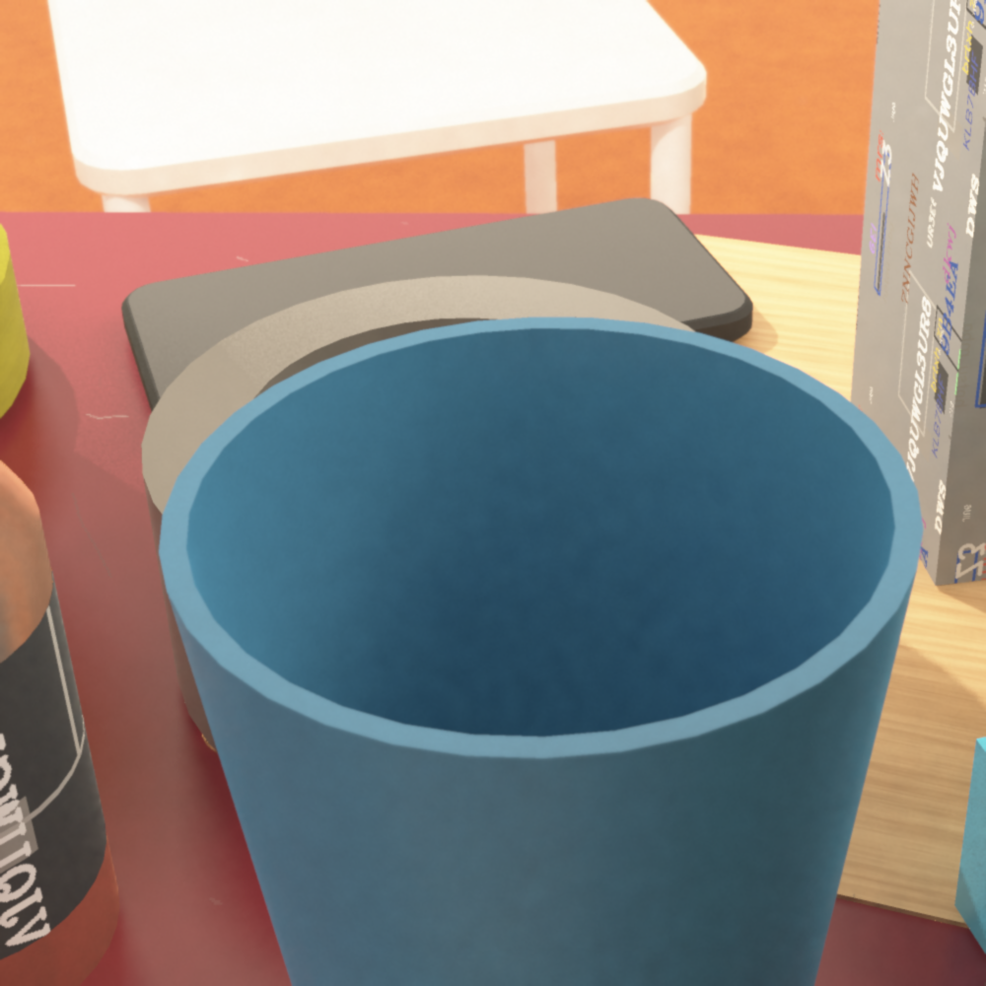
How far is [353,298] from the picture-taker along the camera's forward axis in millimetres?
396

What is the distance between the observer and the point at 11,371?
45.3 cm

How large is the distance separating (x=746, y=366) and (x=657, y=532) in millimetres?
30

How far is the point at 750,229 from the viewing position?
20.48 inches

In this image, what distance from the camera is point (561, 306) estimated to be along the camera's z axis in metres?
0.389

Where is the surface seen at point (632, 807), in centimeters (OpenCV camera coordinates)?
(1.4, 3.1, 19.1)

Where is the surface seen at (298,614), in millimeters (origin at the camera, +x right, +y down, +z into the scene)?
(-25, 16, 251)

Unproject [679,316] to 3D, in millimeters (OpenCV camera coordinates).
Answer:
(44, -42, 464)

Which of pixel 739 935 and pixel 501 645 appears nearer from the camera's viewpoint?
pixel 739 935

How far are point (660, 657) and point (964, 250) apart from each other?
11.9 cm

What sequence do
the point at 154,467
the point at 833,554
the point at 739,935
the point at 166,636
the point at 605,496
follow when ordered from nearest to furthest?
the point at 739,935 → the point at 833,554 → the point at 605,496 → the point at 154,467 → the point at 166,636

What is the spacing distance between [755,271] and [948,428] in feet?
0.455

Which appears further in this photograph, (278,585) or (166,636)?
(166,636)

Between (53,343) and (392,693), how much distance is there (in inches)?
9.60

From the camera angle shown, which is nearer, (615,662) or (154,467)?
(615,662)

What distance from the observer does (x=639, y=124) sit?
53.04 inches

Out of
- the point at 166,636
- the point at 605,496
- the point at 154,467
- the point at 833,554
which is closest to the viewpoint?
the point at 833,554

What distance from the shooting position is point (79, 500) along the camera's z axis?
427 millimetres

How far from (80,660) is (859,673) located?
0.218 m

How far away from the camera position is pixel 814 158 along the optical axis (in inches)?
90.58

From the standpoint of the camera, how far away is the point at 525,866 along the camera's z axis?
19.6 centimetres

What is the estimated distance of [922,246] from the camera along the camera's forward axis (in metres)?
0.371
